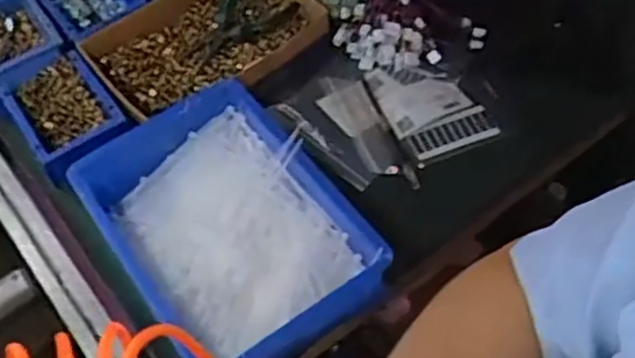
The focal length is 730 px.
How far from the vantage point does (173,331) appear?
1.761 feet

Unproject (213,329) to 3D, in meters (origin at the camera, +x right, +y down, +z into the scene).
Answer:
(-0.100, 0.144, 0.698)

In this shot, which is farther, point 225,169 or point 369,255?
point 225,169

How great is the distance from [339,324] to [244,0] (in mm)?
475

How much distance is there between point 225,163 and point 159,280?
15.0 cm

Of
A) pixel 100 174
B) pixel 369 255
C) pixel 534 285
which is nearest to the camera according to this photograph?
pixel 534 285

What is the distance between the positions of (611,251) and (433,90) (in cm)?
59.3

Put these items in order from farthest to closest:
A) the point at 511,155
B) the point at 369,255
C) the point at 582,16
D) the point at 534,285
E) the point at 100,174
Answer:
the point at 582,16 → the point at 511,155 → the point at 100,174 → the point at 369,255 → the point at 534,285

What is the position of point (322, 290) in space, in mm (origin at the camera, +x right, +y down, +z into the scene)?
(5, 109, 717)

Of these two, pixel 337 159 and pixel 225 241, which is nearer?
pixel 225 241

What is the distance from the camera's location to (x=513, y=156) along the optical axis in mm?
855

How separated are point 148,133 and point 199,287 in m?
0.189

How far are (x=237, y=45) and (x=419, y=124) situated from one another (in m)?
0.245

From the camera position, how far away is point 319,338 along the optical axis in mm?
704

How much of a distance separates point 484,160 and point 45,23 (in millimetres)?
554

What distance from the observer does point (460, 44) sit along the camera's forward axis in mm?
936

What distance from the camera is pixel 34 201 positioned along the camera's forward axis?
864mm

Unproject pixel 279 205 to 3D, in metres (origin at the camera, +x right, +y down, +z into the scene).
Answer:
(-0.039, 0.027, 0.746)

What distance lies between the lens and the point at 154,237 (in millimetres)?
760

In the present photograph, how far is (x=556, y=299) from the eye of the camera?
36.7 centimetres

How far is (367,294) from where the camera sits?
692mm

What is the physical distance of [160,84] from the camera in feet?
2.953
